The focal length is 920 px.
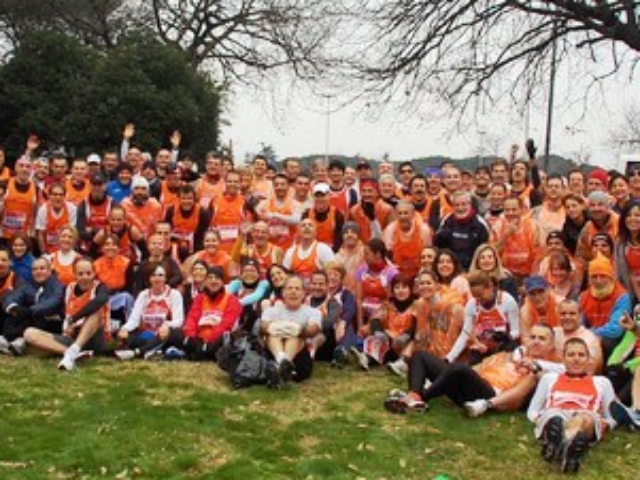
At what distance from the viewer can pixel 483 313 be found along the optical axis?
816cm

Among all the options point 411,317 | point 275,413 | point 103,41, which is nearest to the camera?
point 275,413

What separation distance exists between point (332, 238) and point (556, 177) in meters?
2.41

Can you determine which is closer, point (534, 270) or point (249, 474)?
point (249, 474)

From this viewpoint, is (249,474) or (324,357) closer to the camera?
(249,474)

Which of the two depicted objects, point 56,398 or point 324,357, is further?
point 324,357

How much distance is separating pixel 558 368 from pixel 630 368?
0.58 meters

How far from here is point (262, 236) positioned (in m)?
9.74

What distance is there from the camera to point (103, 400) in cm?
753

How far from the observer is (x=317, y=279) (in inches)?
349

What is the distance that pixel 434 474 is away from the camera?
6.15m

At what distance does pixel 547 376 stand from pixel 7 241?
20.3 ft

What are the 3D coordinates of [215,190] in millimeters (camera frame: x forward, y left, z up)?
(10835, 1232, 591)

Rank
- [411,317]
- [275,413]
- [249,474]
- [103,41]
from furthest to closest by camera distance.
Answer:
[103,41] → [411,317] → [275,413] → [249,474]

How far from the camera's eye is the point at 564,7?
1616cm

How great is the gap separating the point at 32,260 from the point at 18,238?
0.91 feet

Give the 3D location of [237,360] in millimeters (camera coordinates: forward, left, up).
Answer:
(8463, 762, -1095)

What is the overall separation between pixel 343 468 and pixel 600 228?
3.91 meters

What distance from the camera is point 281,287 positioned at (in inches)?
352

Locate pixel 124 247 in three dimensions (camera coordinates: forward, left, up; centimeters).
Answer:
(998, 213, -8)

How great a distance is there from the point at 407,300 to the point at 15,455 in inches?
165

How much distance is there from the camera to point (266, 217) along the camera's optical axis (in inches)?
404

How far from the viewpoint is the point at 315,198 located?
32.7 feet
